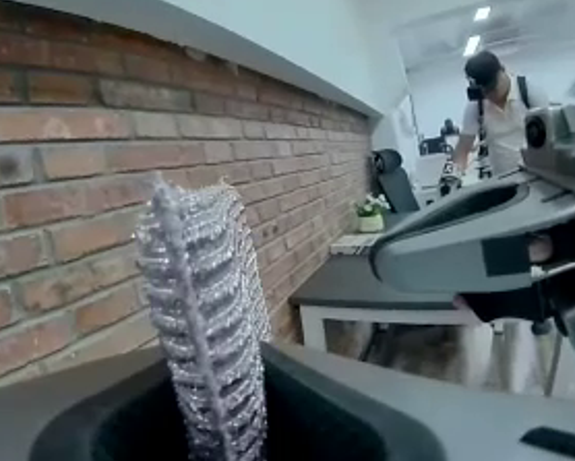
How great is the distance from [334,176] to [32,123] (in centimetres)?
126.5

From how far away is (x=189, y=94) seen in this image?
2.055 ft

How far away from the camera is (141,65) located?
19.90 inches

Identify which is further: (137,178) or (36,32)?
(137,178)

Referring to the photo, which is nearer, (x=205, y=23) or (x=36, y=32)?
(x=36, y=32)

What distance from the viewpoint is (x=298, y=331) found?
1.020 meters

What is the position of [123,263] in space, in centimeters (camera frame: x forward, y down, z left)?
(46.5, 5.9, 26.3)

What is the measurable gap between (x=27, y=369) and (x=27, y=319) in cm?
6.9

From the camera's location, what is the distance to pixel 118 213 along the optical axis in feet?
1.518

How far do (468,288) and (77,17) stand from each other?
0.618 metres

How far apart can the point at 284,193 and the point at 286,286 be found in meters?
0.289

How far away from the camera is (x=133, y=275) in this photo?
19.00 inches

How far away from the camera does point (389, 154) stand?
221.3 cm

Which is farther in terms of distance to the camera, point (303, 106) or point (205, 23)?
point (303, 106)

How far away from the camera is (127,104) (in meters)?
0.478

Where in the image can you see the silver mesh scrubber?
[205,350]

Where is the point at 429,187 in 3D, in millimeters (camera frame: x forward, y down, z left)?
(2656, -351, -1221)

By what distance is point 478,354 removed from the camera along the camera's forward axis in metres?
1.643
